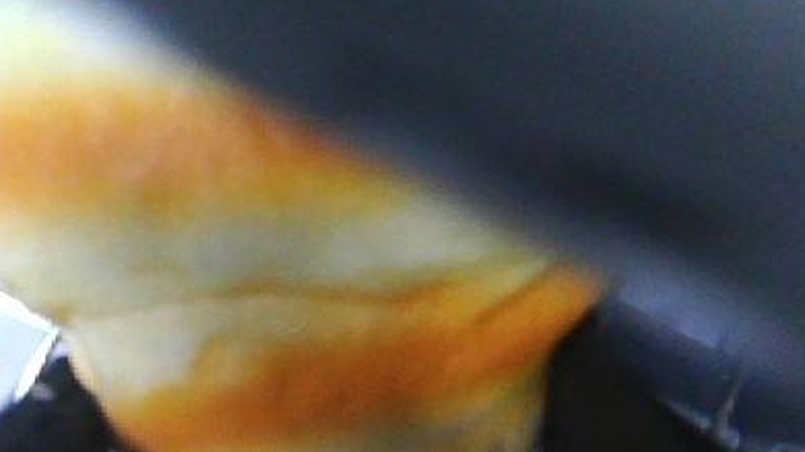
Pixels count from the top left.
- TCP vertical move in camera frame for the bread: Up.
- the bread offset left or right: Left: 3 mm.
